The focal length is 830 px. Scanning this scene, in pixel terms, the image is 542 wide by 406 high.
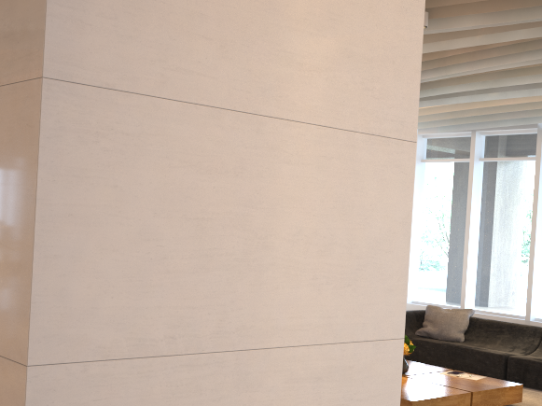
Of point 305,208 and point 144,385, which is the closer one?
point 144,385

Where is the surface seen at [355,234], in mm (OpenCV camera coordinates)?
(253, 95, 2452)

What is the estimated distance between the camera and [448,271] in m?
15.6

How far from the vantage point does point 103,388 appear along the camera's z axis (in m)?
1.92

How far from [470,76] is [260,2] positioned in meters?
9.06

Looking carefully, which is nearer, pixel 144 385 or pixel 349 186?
pixel 144 385

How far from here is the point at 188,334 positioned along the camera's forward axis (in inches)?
81.6

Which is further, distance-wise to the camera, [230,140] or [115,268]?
[230,140]

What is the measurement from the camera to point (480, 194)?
15114 mm

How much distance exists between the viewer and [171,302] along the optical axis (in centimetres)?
204

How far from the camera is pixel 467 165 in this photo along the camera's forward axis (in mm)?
15386

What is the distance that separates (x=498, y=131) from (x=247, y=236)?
13.3 meters

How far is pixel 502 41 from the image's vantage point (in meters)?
8.09

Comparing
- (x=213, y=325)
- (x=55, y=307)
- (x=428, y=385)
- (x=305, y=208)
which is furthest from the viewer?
(x=428, y=385)

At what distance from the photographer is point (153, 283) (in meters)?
2.01

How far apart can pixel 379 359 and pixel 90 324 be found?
3.27 ft

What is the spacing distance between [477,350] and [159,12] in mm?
7771

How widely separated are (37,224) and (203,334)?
0.53 metres

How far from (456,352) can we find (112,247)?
787 cm

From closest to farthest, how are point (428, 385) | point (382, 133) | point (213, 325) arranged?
1. point (213, 325)
2. point (382, 133)
3. point (428, 385)

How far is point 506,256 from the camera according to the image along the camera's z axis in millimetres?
14604

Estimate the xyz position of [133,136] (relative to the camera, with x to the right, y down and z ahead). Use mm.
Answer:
(-320, -154, 1965)

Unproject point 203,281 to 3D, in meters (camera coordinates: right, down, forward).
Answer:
(-0.17, 0.20, 2.10)
